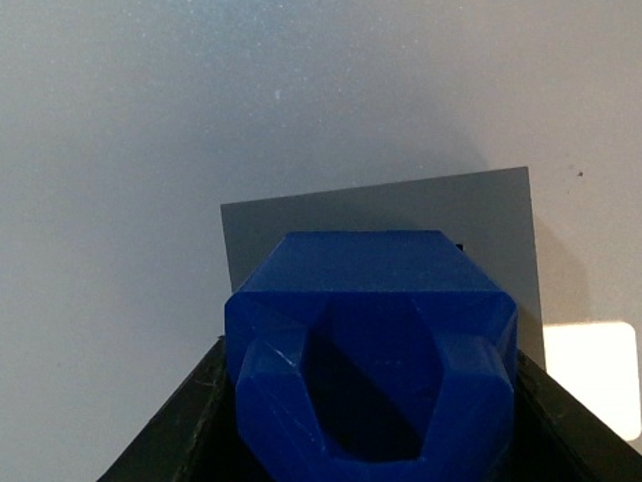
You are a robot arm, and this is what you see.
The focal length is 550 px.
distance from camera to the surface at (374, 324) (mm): 83
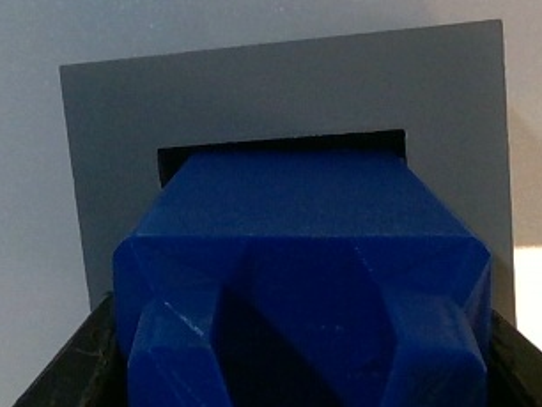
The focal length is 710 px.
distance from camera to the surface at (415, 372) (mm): 72
